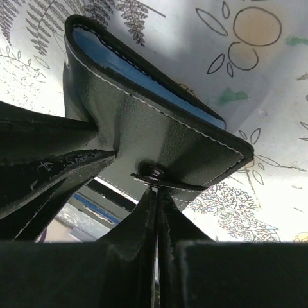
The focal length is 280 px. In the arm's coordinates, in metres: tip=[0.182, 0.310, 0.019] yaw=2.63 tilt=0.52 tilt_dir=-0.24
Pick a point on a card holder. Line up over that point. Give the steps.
Card holder: at (154, 128)
Going straight down, the gripper lands at: (173, 165)
Gap right in the picture ≈ -0.003 m
Gap up in the picture ≈ 0.049 m
Picture right, in the arm's axes = (cos(yaw), sin(yaw)) = (cos(2.63), sin(2.63)) = (-0.872, 0.490)
Picture up, in the arm's axes = (-sin(yaw), cos(yaw)) = (-0.490, -0.872)
Move = gap right · picture right + gap up · picture up = -0.003 · (-0.872, 0.490) + 0.049 · (-0.490, -0.872) = (-0.021, -0.044) m
Target = tip + move = (0.182, 0.310) + (-0.021, -0.044) = (0.161, 0.266) m
Distance to move = √((-0.021)² + (-0.044)²) = 0.049 m
Already lined up (within 0.02 m)? 0.049 ≥ 0.02, so no
